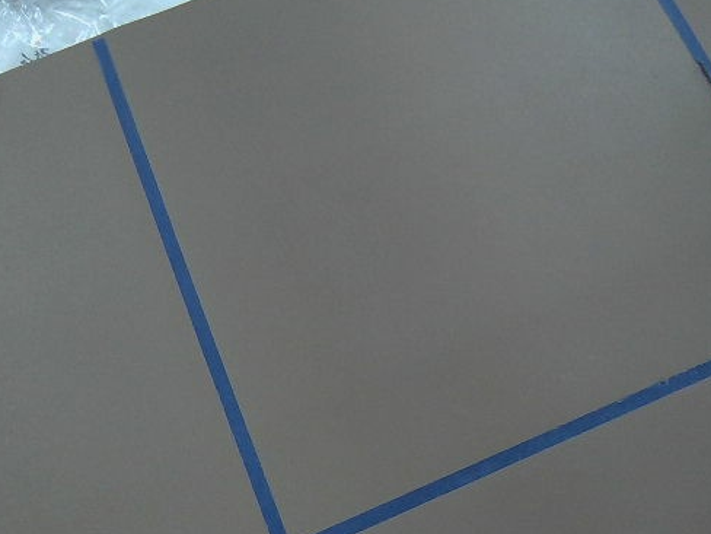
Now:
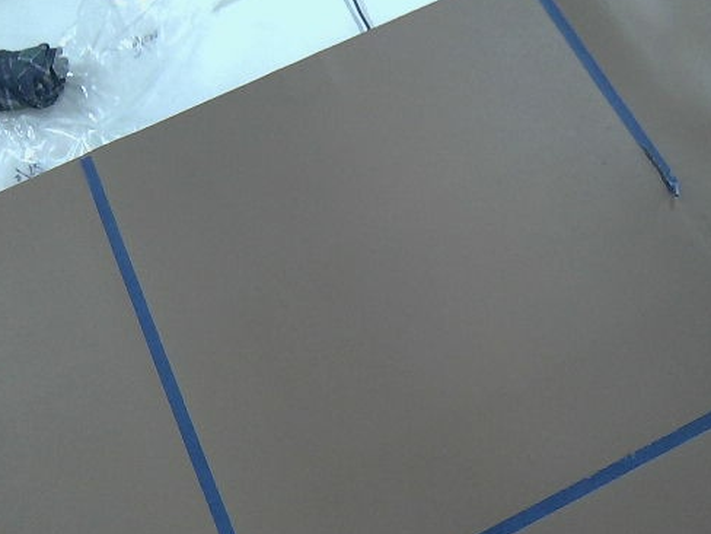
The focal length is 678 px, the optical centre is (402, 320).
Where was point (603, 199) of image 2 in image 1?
[653, 113]
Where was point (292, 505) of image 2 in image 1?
[309, 413]
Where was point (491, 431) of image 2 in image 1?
[521, 349]
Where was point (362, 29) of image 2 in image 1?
out of view
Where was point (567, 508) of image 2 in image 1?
[595, 431]
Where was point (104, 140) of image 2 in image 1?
[116, 24]
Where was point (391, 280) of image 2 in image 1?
[422, 187]
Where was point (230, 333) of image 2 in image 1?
[250, 233]
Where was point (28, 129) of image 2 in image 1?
[35, 10]
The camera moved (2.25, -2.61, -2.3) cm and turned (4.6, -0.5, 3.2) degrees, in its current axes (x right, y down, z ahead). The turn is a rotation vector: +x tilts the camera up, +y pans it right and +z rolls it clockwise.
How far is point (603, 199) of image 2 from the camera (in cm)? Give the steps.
Same point in image 1: (653, 113)
Lens distortion: small
Without the rotation = (653, 113) rotated by (-4.6, 0.5, -3.2) degrees = (644, 157)
Shift in y = 157 - 199 = -42 px
Pixels from centre = 157 - 320 = -163 px
Depth = (focal length · move down - pixels from centre · move ahead) / shift = (678 · (-2.61) - (-163) · (-2.3)) / (-42) = (-1769.58 - 374.9) / (-42) = -2144.48 / (-42) = 51.1 cm
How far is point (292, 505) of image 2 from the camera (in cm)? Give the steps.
Same point in image 1: (309, 413)
Lens distortion: small
Without the rotation = (309, 413) rotated by (-4.6, 0.5, -3.2) degrees = (321, 474)
Shift in y = 474 - 505 = -31 px
Pixels from centre = 474 - 320 = 154 px
Depth = (focal length · move down - pixels from centre · move ahead) / shift = (678 · (-2.61) - 154 · (-2.3)) / (-31) = (-1769.58 - (-354.2)) / (-31) = -1415.38 / (-31) = 45.7 cm
